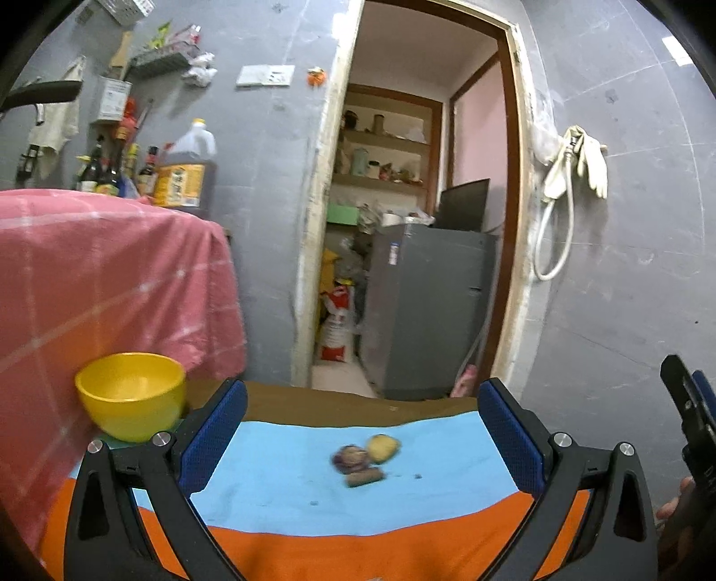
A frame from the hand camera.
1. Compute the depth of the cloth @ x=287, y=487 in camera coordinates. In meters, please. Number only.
0.203
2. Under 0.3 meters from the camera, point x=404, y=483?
Yes.
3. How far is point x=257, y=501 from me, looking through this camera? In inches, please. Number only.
7.0
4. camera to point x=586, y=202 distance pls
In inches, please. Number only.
25.0
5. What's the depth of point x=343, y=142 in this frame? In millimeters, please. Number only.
1857
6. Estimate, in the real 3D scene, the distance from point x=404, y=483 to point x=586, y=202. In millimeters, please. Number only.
965
